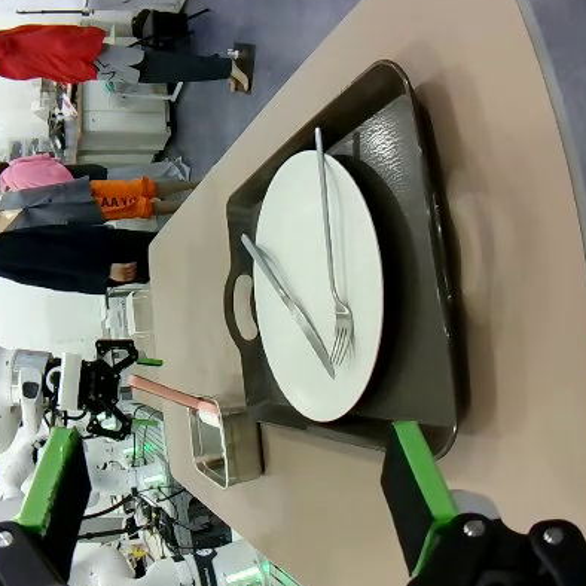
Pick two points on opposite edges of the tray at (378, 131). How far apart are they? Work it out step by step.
Real size ≈ 29.7 cm
Edges: (318, 115), (359, 443)
Size in pixels = sqrt((359 - 318)^2 + (443 - 115)^2) = 331 px
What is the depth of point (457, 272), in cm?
35.6
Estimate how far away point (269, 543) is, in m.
0.707
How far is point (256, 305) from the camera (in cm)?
64.6
